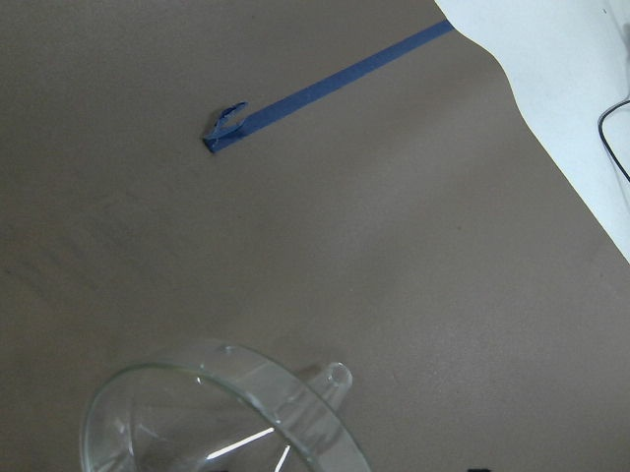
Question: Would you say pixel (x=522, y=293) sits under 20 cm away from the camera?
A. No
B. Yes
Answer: A

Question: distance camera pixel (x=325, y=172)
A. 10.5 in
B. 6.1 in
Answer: A

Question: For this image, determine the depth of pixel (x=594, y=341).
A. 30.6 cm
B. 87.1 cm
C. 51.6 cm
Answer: A

